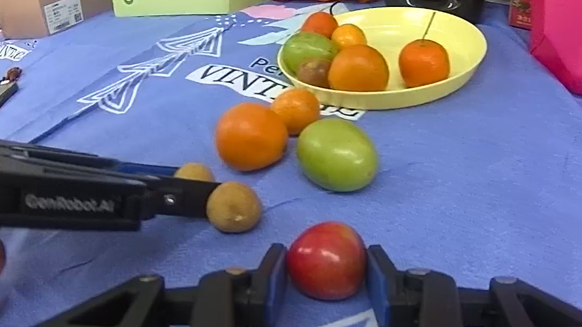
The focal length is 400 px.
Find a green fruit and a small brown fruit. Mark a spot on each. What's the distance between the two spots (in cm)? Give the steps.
Green fruit: pixel (336, 154), depth: about 20.0 cm
Small brown fruit: pixel (235, 207), depth: about 18.2 cm
Difference across the image: about 5.4 cm
Depth difference = 20.0 - 18.2 = 1.8 cm
Straight-line distance = sqrt(difference across the image^2 + depth difference^2) = sqrt(5.4^2 + 1.8^2) = 5.7 cm
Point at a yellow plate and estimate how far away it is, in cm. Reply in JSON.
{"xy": [389, 28], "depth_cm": 40.2}
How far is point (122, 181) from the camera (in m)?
0.13
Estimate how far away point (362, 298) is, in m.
0.15
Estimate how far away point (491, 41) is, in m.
0.35
